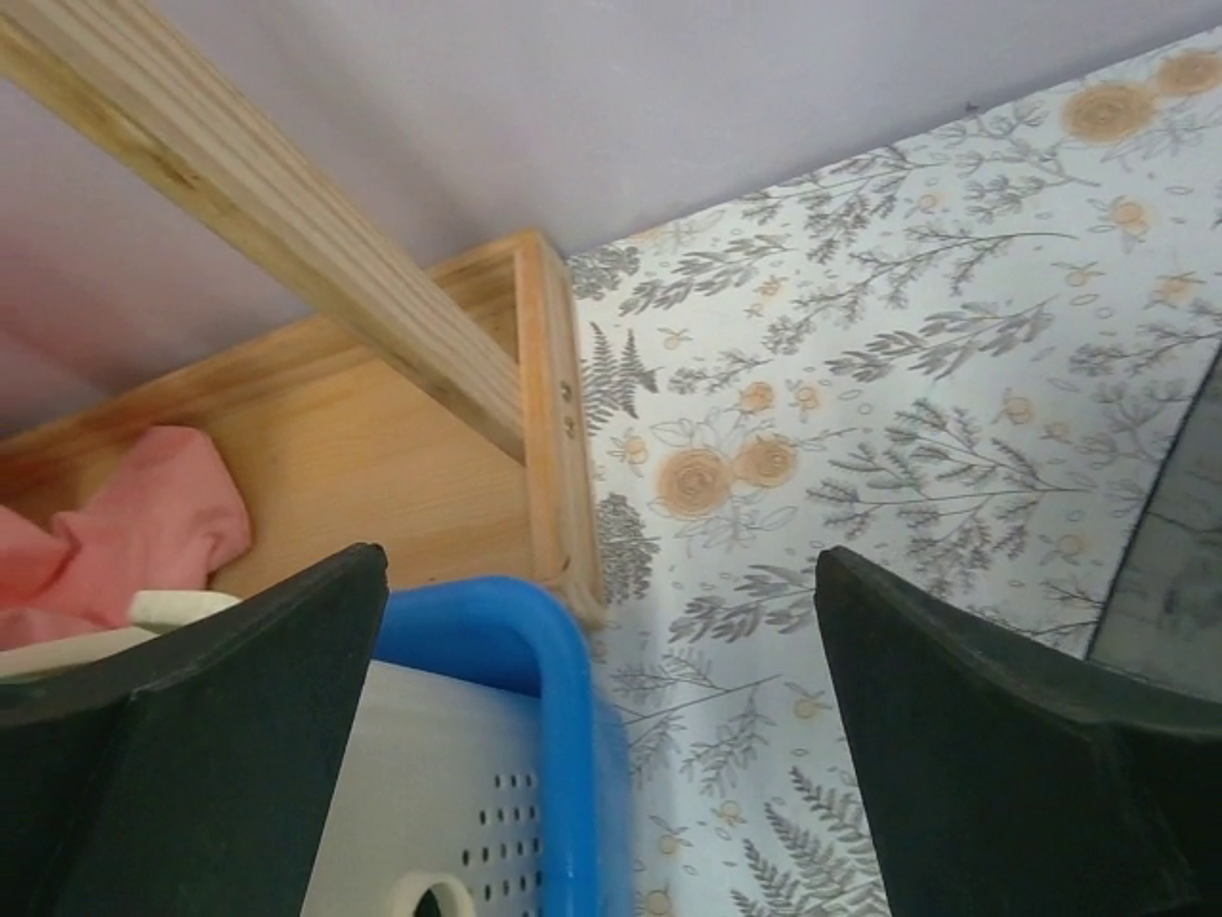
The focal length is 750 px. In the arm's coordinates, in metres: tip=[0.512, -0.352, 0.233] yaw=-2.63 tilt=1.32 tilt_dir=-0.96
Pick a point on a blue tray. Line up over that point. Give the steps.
Blue tray: at (493, 631)
Going straight down, the gripper lands at: (780, 698)
Error right in the picture ≈ -0.080 m
Error up in the picture ≈ 0.012 m
Picture right, in the arm's axes = (cos(yaw), sin(yaw)) = (cos(-2.63), sin(-2.63)) = (-0.872, -0.490)
Picture up, in the arm's axes = (-sin(yaw), cos(yaw)) = (0.490, -0.872)
Move = error right × picture right + error up × picture up = -0.080 × (-0.872, -0.490) + 0.012 × (0.490, -0.872) = (0.076, 0.029) m
New position = tip + move = (0.512, -0.352) + (0.076, 0.029) = (0.588, -0.323) m
Length of the move = √(0.076² + 0.029²) = 0.081 m
Lined up already (within 0.02 m)? 0.081 ≥ 0.02, so no
